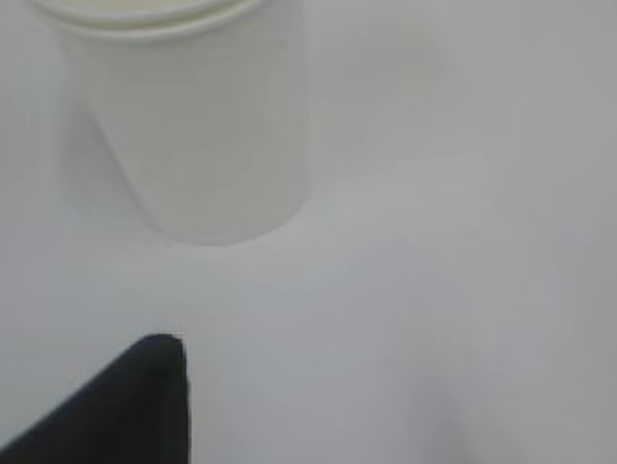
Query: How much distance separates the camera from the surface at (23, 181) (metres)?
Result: About 0.285 m from the camera.
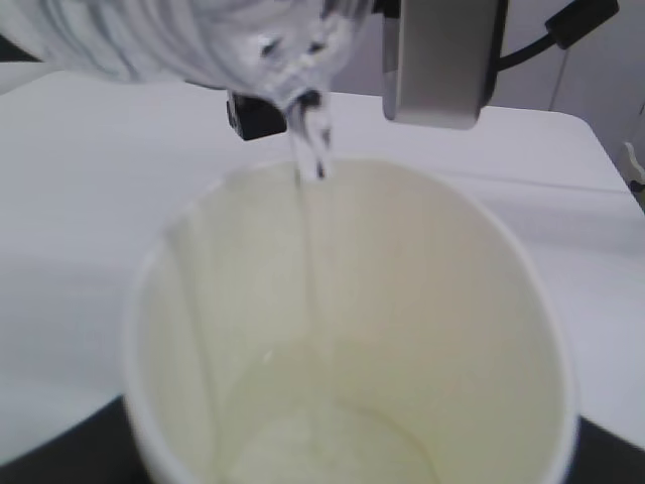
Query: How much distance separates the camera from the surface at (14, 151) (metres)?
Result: About 0.394 m from the camera.
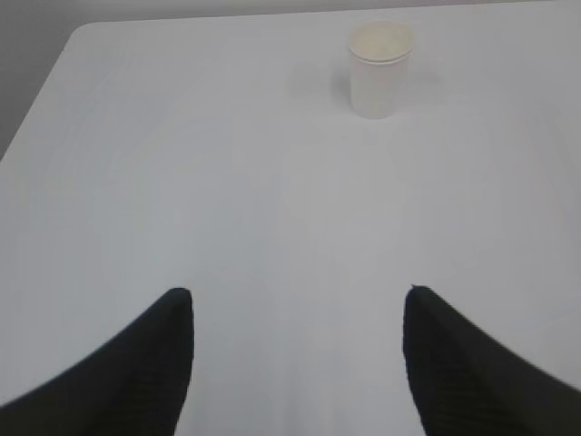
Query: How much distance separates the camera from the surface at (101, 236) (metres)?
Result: About 0.433 m from the camera.
